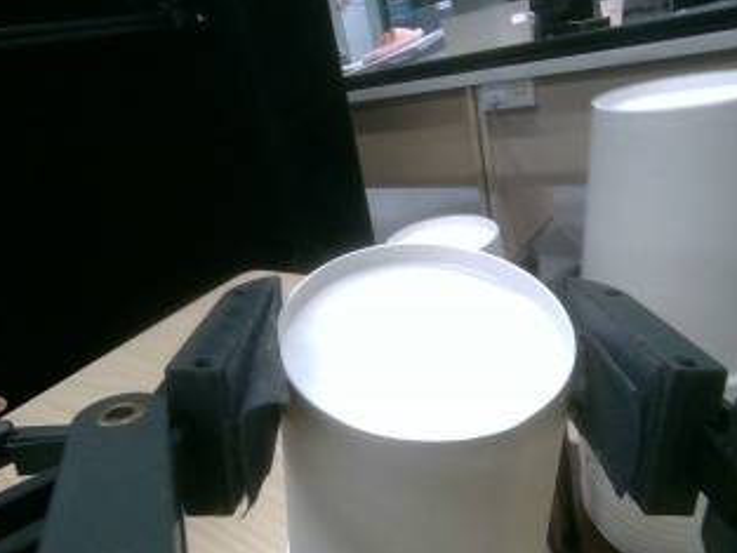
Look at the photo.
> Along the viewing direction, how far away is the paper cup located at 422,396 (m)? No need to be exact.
0.08 meters.
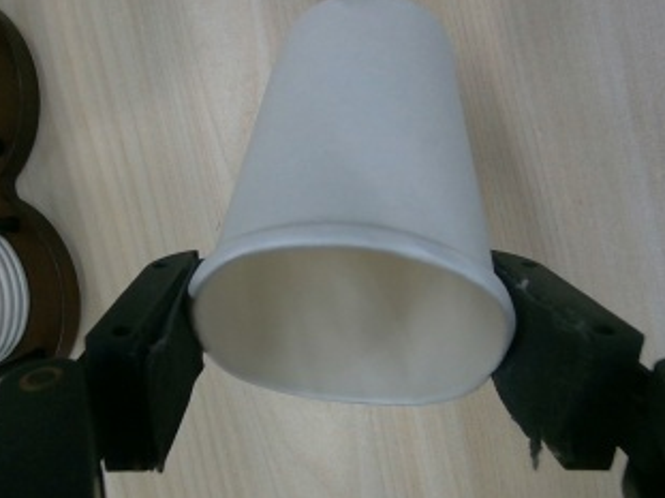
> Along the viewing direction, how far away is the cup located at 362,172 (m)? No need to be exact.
0.07 meters.
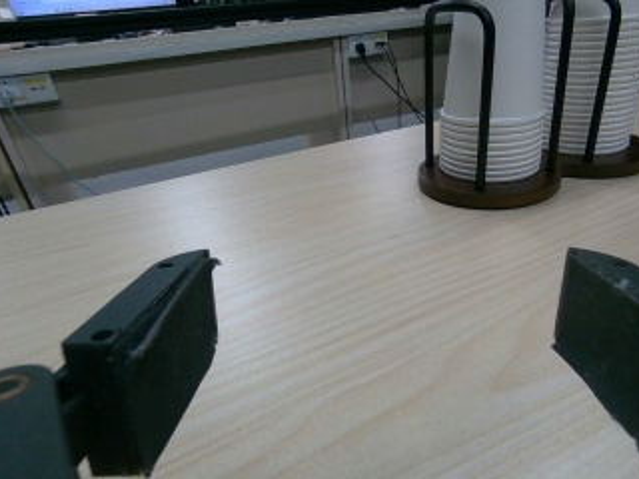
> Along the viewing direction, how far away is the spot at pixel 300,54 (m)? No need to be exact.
1.58 meters.
